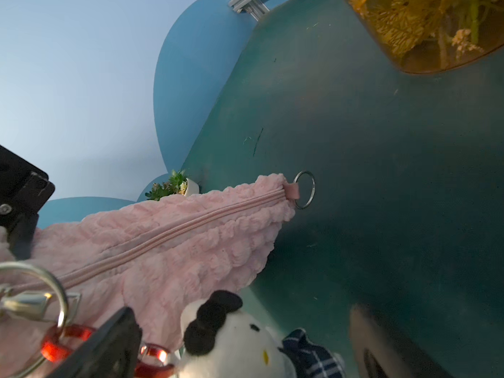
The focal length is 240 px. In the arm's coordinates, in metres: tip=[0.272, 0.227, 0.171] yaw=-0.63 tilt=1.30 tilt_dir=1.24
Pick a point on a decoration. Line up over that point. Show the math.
Decoration: at (228, 367)
Spot straight below the gripper: (408, 364)
Gap right in the image ~ -0.035 m
Gap up in the image ~ -0.010 m
Image right, in the arm's axes = (cos(yaw), sin(yaw)) = (cos(-0.63), sin(-0.63)) = (0.808, -0.589)
Image up, in the arm's axes = (-sin(yaw), cos(yaw)) = (0.589, 0.808)
Move = gap right * image right + gap up * image up = -0.035 * (0.808, -0.589) + (-0.010) * (0.589, 0.808) = (-0.034, 0.013) m
Target = tip + move = (0.272, 0.227) + (-0.034, 0.013) = (0.238, 0.240) m
Distance to move = sqrt((-0.034)**2 + 0.013**2) = 0.036 m
Lined up before moving (within 0.02 m)? 0.036 >= 0.02, so no
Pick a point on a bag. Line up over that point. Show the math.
Bag: at (191, 250)
Spot straight below the gripper: (408, 364)
Gap right in the image ~ -0.082 m
Gap up in the image ~ 0.064 m
Image right, in the arm's axes = (cos(yaw), sin(yaw)) = (cos(-0.63), sin(-0.63)) = (0.808, -0.589)
Image up, in the arm's axes = (-sin(yaw), cos(yaw)) = (0.589, 0.808)
Move = gap right * image right + gap up * image up = -0.082 * (0.808, -0.589) + 0.064 * (0.589, 0.808) = (-0.029, 0.100) m
Target = tip + move = (0.272, 0.227) + (-0.029, 0.100) = (0.243, 0.327) m
Distance to move = sqrt((-0.029)**2 + 0.100**2) = 0.104 m
Lined up before moving (within 0.02 m)? 0.104 >= 0.02, so no
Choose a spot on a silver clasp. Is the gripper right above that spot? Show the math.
Silver clasp: at (11, 303)
Spot straight below the gripper: (408, 364)
Gap right in the image ~ -0.084 m
Gap up in the image ~ 0.010 m
Image right, in the arm's axes = (cos(yaw), sin(yaw)) = (cos(-0.63), sin(-0.63)) = (0.808, -0.589)
Image up, in the arm's axes = (-sin(yaw), cos(yaw)) = (0.589, 0.808)
Move = gap right * image right + gap up * image up = -0.084 * (0.808, -0.589) + 0.010 * (0.589, 0.808) = (-0.062, 0.058) m
Target = tip + move = (0.272, 0.227) + (-0.062, 0.058) = (0.210, 0.285) m
Distance to move = sqrt((-0.062)**2 + 0.058**2) = 0.085 m
Lined up (within 0.02 m)? 0.085 >= 0.02, so no
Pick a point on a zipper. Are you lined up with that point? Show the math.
Zipper: at (171, 235)
Spot straight below the gripper: (408, 364)
Gap right in the image ~ -0.083 m
Gap up in the image ~ 0.070 m
Image right, in the arm's axes = (cos(yaw), sin(yaw)) = (cos(-0.63), sin(-0.63)) = (0.808, -0.589)
Image up, in the arm's axes = (-sin(yaw), cos(yaw)) = (0.589, 0.808)
Move = gap right * image right + gap up * image up = -0.083 * (0.808, -0.589) + 0.070 * (0.589, 0.808) = (-0.026, 0.105) m
Target = tip + move = (0.272, 0.227) + (-0.026, 0.105) = (0.246, 0.332) m
Distance to move = sqrt((-0.026)**2 + 0.105**2) = 0.108 m
Lined up (within 0.02 m)? 0.108 >= 0.02, so no
